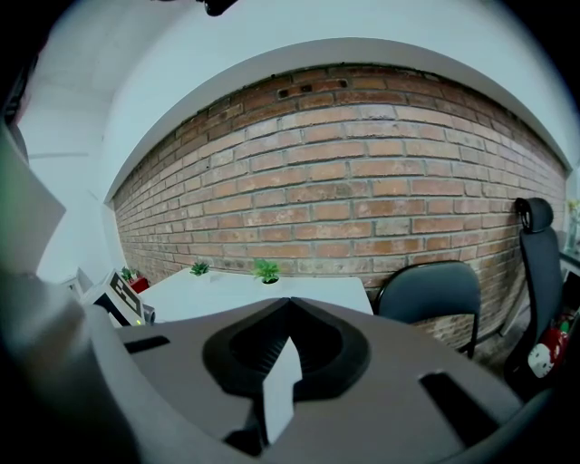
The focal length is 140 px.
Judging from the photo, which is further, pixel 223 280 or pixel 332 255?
pixel 223 280

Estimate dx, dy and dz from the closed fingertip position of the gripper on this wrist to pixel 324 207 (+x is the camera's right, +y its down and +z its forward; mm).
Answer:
(106, -115, 277)

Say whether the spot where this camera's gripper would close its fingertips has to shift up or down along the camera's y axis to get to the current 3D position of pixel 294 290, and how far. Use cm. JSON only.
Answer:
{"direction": "down", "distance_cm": 12.5}

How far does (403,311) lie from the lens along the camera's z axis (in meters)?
0.295

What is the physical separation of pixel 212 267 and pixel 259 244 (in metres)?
0.284

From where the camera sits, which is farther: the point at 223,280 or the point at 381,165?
the point at 223,280

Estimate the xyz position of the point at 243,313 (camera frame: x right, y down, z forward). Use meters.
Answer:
(-0.030, 0.054, 0.078)

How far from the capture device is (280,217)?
42.4 cm

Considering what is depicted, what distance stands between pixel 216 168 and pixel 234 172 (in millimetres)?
90

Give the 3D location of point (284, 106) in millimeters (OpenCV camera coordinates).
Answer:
(-20, -387, 344)

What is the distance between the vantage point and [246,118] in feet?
1.244

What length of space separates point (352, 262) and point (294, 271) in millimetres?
190

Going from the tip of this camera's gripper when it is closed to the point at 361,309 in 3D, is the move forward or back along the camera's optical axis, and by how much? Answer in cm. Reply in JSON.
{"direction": "forward", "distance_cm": 16.0}

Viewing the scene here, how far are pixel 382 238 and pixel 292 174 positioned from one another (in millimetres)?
328

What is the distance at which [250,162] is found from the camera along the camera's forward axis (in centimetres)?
41.1

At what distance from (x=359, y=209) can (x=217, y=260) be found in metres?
0.562

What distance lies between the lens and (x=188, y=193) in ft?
1.661

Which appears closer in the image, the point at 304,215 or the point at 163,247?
the point at 304,215

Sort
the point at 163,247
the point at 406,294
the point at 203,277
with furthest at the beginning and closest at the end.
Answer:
1. the point at 163,247
2. the point at 203,277
3. the point at 406,294

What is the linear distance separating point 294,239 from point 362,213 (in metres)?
0.217

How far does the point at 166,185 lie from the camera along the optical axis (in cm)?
54.2

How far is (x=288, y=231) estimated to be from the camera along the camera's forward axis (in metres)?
0.426

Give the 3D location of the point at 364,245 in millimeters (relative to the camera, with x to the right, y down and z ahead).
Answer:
(219, 46, 374)

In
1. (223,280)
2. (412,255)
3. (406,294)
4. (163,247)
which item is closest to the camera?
(406,294)

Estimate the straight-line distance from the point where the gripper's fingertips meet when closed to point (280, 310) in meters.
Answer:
0.016

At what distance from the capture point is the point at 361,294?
1.042 feet

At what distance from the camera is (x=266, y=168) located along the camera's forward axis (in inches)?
15.81
